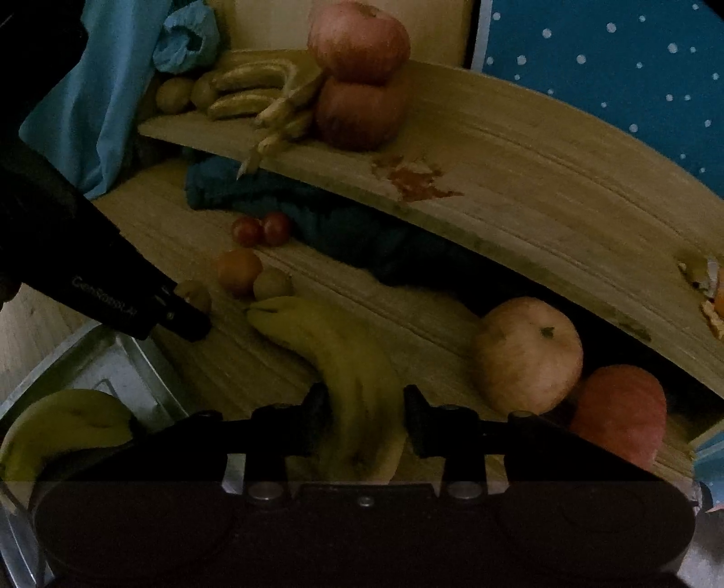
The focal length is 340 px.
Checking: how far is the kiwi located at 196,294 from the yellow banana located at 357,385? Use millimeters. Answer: distance from the kiwi located at 196,294 to the yellow banana located at 357,385 is roughly 121 mm
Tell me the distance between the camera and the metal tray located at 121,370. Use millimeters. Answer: Relative to the camera, the metal tray located at 121,370 sits at a depth of 177 mm.
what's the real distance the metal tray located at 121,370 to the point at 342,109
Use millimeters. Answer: The estimated distance from the point at 342,109 to the metal tray located at 121,370 is 228 mm.
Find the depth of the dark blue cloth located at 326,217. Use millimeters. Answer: In this image, the depth of the dark blue cloth located at 326,217 is roughly 241 mm.
